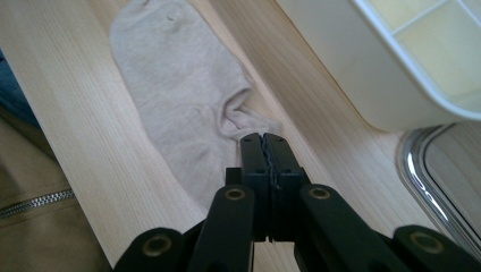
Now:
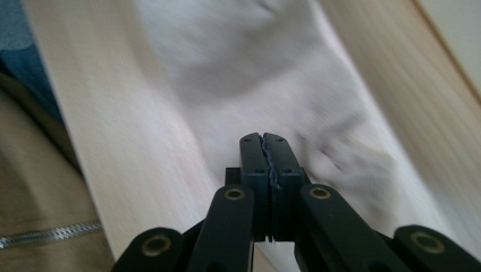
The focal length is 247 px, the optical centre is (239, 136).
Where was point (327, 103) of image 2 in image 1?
[227, 85]
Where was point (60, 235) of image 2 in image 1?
[38, 203]
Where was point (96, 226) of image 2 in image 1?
[68, 193]
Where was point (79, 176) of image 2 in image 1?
[50, 158]
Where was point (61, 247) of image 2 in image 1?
[40, 212]
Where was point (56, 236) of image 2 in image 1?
[34, 204]
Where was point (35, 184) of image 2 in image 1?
[14, 168]
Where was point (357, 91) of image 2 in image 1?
[247, 75]
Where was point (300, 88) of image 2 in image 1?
[208, 77]
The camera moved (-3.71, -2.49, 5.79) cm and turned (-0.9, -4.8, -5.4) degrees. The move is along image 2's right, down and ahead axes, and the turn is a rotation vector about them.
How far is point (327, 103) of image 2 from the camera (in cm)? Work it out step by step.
Same point in image 1: (227, 85)
Lens distortion: small
With the camera's turn undone = (227, 85) rotated by (0.9, 4.8, 5.4) degrees = (253, 81)
Parallax in x = 253 - 327 = -74 px
Pixels from centre = 253 - 239 = 14 px
Depth = (focal length * move right - pixels from centre * move ahead) / parallax = (247 * (-3.71) - 14 * 5.79) / (-74) = (-916.37 - 81.06) / (-74) = -997.43 / (-74) = 13.5 cm
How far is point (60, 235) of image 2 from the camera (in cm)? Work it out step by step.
Same point in image 1: (38, 203)
Lens distortion: small
With the camera's turn undone = (38, 203) rotated by (0.9, 4.8, 5.4) degrees = (66, 178)
Parallax in y = 178 - 235 = -57 px
Pixels from centre = 178 - 136 = 42 px
Depth = (focal length * move down - pixels from centre * move ahead) / parallax = (247 * (-2.49) - 42 * 5.79) / (-57) = (-615.03 - 243.18) / (-57) = -858.21 / (-57) = 15.1 cm
